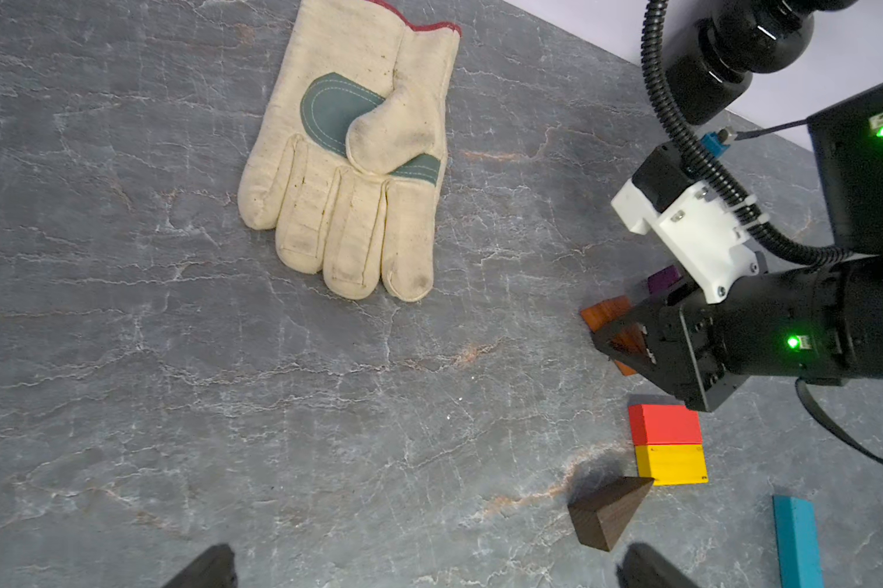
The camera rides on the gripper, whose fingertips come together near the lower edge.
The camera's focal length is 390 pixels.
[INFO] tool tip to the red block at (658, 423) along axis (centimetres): 19.3
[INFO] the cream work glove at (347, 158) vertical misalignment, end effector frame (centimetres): 7.3 up
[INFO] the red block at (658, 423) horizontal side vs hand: right
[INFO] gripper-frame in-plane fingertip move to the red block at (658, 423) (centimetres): 19.1 right, 10.8 down
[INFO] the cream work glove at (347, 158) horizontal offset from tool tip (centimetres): 5.0 left
